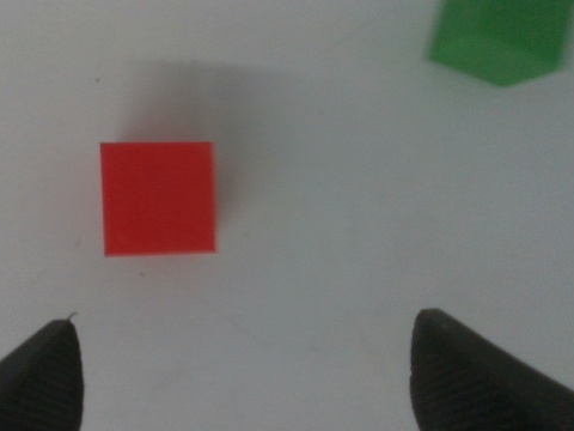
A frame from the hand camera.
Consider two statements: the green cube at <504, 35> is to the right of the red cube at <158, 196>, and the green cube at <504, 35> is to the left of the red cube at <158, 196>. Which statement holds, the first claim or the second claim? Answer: the first claim
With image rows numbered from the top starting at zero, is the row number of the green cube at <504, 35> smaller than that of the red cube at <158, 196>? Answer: yes
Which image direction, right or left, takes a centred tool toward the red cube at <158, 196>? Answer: left
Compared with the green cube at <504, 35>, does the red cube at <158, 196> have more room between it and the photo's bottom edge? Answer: no
